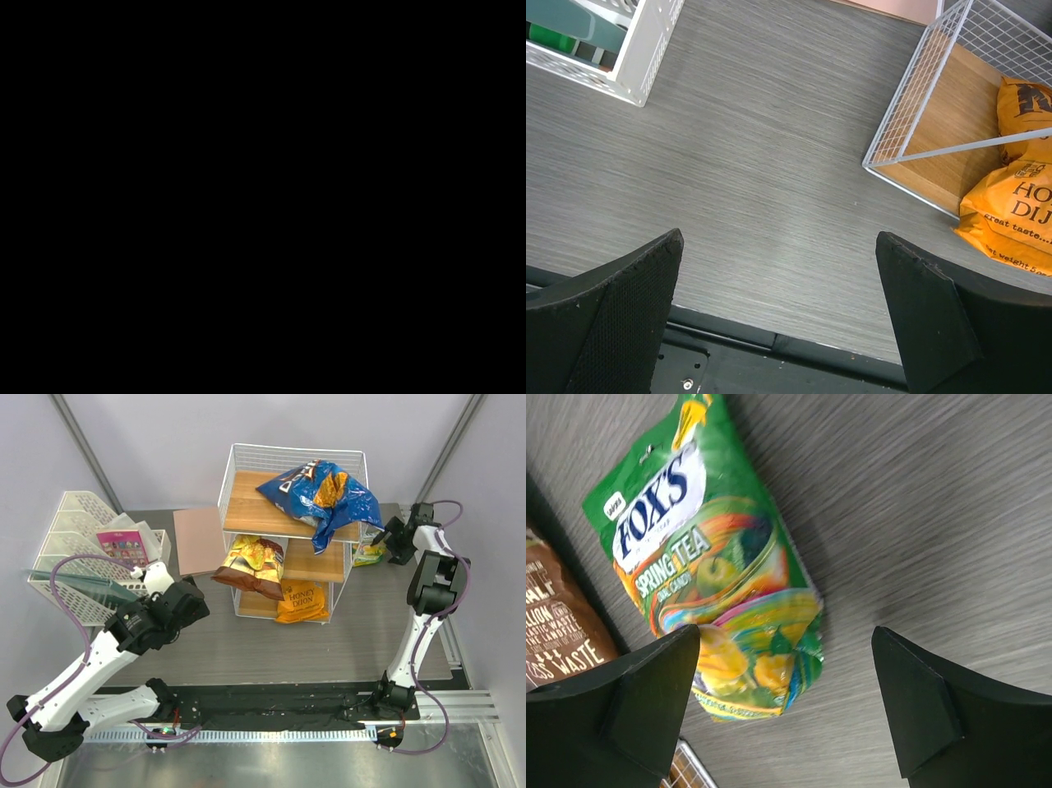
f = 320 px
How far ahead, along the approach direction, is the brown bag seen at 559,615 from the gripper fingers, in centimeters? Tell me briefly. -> Approx. 4.3 cm.
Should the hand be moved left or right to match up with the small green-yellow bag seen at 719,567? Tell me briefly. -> I'm going with left.
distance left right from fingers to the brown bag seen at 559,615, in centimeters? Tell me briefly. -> Looks like 15.5 cm left.
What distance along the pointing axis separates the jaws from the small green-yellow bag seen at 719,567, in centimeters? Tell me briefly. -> 0.9 cm forward.
